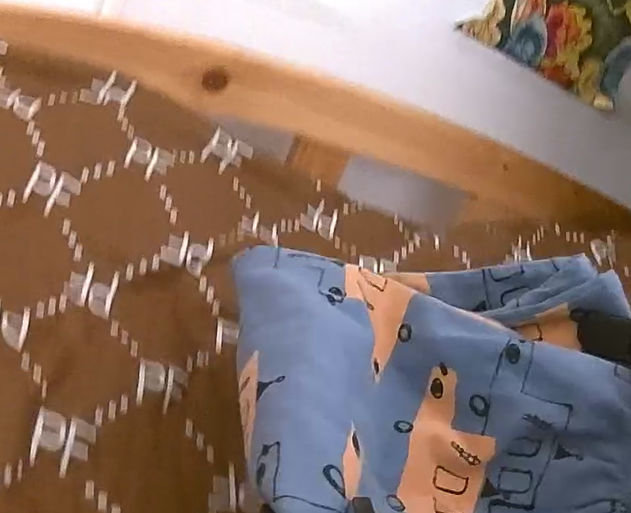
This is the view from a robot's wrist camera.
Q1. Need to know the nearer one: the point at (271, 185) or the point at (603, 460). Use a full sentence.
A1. Weighing the point at (271, 185) against the point at (603, 460) for camera distance, the nearer is the point at (603, 460).

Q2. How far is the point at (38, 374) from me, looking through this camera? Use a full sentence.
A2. The camera is separated from the point at (38, 374) by 10.5 inches.

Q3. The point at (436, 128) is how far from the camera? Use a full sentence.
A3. The point at (436, 128) has a depth from the camera of 20.7 inches.

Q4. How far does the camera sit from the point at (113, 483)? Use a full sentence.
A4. The point at (113, 483) has a depth from the camera of 10.3 inches.

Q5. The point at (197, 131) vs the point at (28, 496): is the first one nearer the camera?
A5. no

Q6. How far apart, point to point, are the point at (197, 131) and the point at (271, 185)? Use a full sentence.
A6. The vector from the point at (197, 131) to the point at (271, 185) has a length of 3.0 inches.

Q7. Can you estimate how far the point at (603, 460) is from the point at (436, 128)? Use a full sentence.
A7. The Euclidean distance from the point at (436, 128) to the point at (603, 460) measures 14.7 inches.

